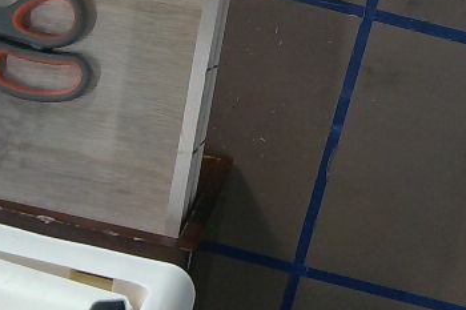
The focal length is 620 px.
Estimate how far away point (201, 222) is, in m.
0.387
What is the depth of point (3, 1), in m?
0.420
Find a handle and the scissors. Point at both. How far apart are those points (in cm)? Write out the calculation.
Handle: pixel (28, 73), depth ≈ 42.1 cm
Scissors: pixel (11, 39), depth ≈ 41.6 cm
Gap in the image plane ≈ 2.5 cm
Depth gap = 42.1 - 41.6 = 0.5 cm
Total distance = √(gap in the image plane² + depth gap²) = √(2.5² + 0.5²) = 2.5 cm
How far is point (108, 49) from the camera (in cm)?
41.9
